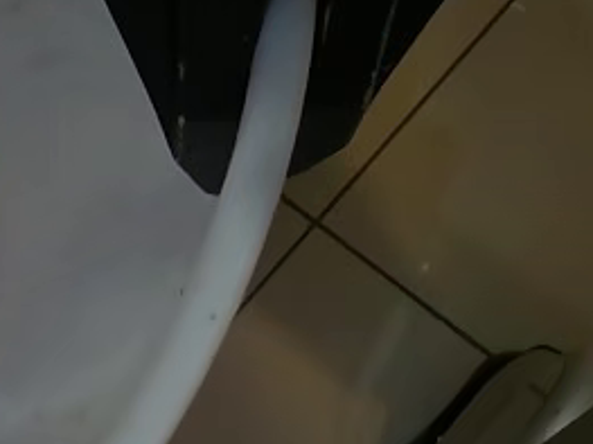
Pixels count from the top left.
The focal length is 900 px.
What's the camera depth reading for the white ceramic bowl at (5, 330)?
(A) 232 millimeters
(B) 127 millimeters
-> B
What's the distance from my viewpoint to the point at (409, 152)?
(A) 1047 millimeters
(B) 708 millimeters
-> B
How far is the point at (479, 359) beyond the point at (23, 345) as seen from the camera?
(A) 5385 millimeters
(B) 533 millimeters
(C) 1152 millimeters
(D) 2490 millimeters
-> B
